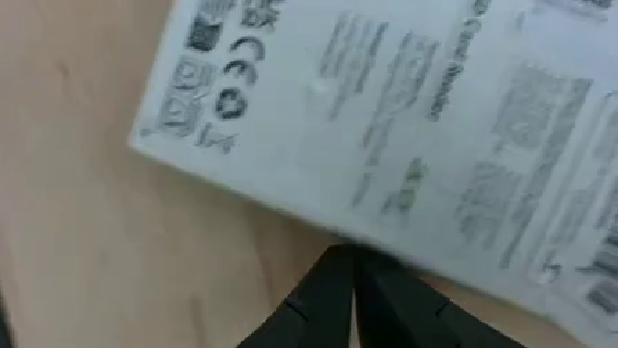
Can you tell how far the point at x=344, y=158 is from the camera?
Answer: 87 millimeters
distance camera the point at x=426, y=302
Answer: 74 millimeters
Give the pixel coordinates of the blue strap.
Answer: Not visible
